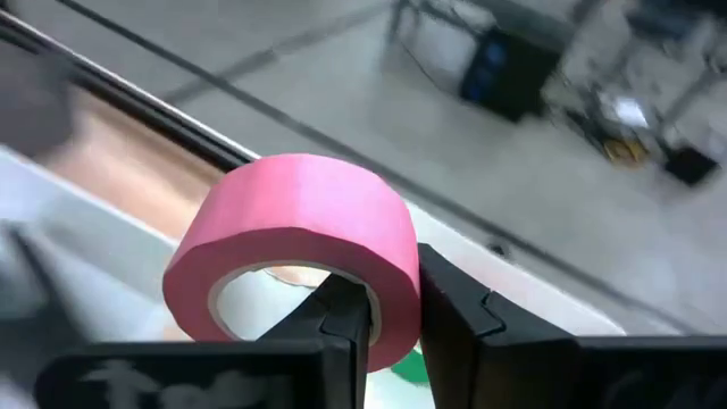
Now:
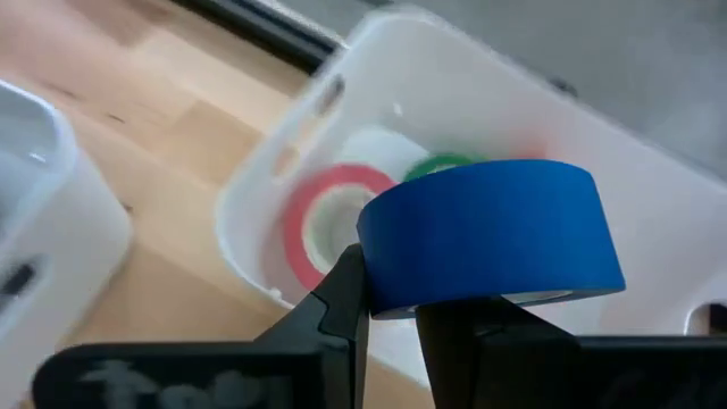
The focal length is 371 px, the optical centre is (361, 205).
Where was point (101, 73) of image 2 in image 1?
[175, 221]
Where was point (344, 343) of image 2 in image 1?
on the gripper
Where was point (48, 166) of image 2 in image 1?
[133, 285]
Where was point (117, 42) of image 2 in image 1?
[188, 200]
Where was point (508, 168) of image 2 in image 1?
moved
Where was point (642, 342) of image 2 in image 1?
on the gripper
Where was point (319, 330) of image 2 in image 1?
on the gripper
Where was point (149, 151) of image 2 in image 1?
hidden
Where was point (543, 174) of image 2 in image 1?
moved
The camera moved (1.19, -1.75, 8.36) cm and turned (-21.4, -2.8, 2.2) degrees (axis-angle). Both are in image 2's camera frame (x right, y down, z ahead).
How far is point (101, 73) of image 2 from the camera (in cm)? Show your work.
In image 1: (175, 221)
Lens distortion: small
Without the rotation = (175, 221) rotated by (21.4, 2.8, -2.2) degrees = (186, 86)
Shift in x = 186 − 101 = 85 px
Pixels from centre = 186 − 361 = -175 px
Depth = (focal length × move right − pixels from centre × move ahead) ÷ shift = (371 × 1.19 − (-175) × 8.36) ÷ 85 = (441.49 − (-1463)) ÷ 85 = 1904.49 ÷ 85 = 22.4 cm
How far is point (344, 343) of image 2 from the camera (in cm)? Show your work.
In image 1: it moves with the camera, so can't triangulate
Estimated depth ≈ 5.7 cm
